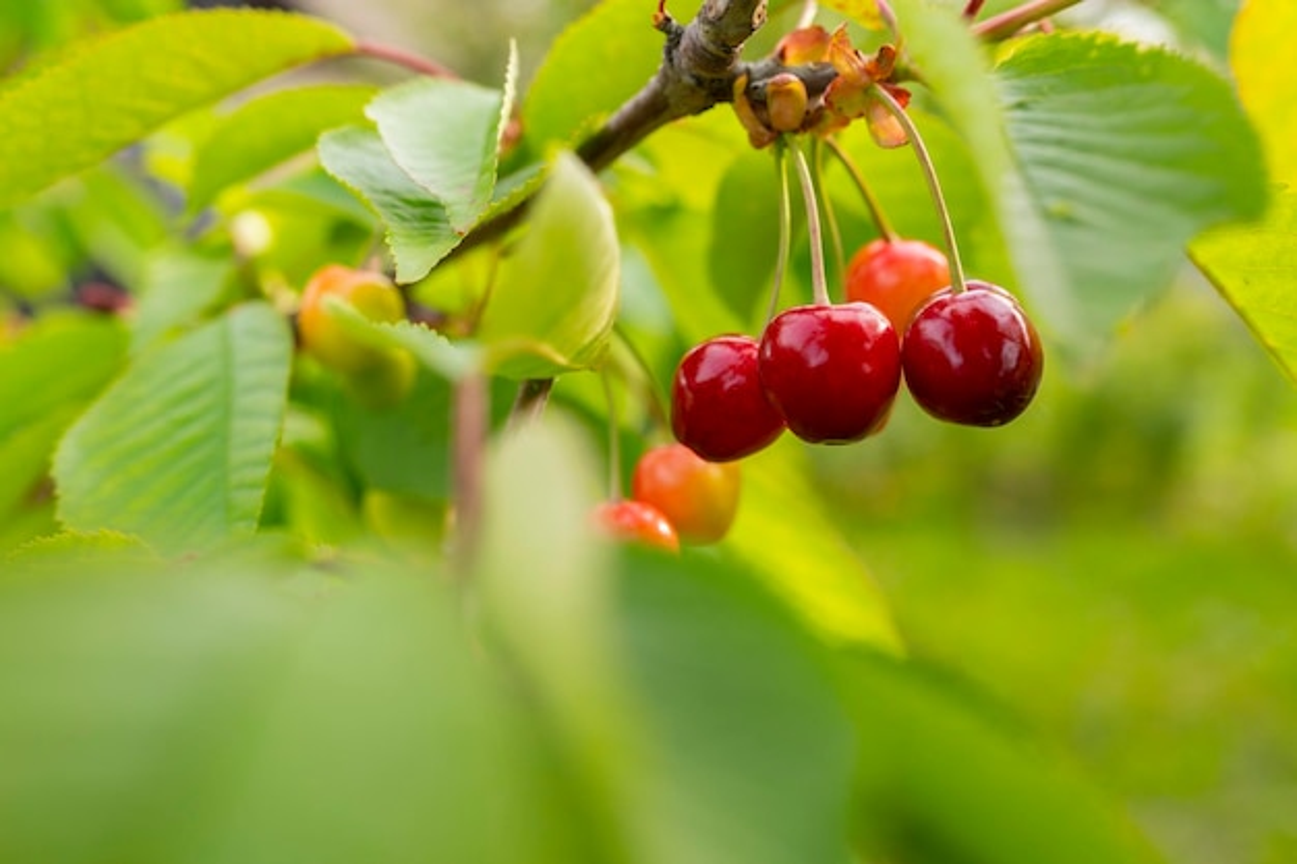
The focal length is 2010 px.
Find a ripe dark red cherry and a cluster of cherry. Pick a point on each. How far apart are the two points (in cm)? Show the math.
Ripe dark red cherry: pixel (972, 357), depth ~ 29.0 cm
Cluster of cherry: pixel (862, 359), depth ~ 29.8 cm
Offset across the image ~ 1.5 cm
Depth offset = 29.8 - 29.0 = 0.8 cm
Straight-line distance = sqrt(offset across the image**2 + depth offset**2) = sqrt(1.5**2 + 0.8**2) = 1.7 cm
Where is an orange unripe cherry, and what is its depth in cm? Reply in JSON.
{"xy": [898, 278], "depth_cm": 35.0}
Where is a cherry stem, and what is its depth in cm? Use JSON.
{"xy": [931, 185], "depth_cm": 30.5}
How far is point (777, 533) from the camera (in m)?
0.433
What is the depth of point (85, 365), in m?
0.420
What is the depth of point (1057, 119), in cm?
26.9
